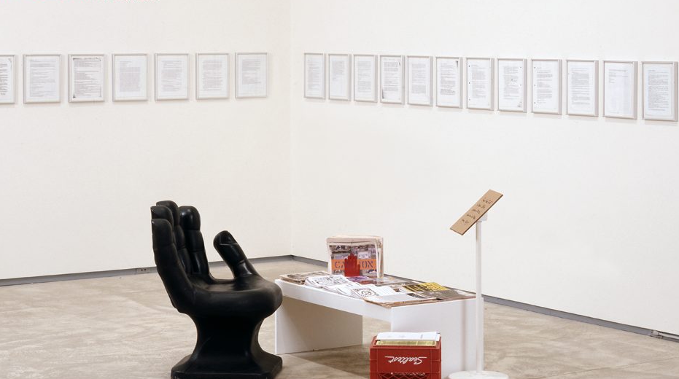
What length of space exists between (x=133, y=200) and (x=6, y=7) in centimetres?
195

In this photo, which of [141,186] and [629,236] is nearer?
[629,236]

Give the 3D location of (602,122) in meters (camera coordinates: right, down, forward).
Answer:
(1.82, -0.46, 8.60)

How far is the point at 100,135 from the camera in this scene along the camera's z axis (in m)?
10.7

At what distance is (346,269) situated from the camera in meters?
7.72

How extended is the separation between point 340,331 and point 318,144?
3.59 m

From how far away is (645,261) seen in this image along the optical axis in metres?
8.34

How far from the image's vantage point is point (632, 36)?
27.4 ft

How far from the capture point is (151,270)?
433 inches

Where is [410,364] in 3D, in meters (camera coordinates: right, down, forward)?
(0.37, 0.92, 6.51)

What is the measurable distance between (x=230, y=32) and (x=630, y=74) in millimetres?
4209

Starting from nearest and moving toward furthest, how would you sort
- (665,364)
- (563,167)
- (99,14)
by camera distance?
1. (665,364)
2. (563,167)
3. (99,14)

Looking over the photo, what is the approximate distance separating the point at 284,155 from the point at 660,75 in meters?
4.42

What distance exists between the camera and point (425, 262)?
1016cm

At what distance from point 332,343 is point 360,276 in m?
0.56

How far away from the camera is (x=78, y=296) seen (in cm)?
984

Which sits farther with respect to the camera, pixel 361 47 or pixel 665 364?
pixel 361 47

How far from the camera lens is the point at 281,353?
7.81 metres

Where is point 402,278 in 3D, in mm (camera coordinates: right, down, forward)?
(533, 745, 10438)

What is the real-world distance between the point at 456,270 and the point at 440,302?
2850mm

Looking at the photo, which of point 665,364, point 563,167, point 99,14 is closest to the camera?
point 665,364

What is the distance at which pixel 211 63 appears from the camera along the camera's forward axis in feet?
36.8

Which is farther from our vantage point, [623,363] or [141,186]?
[141,186]
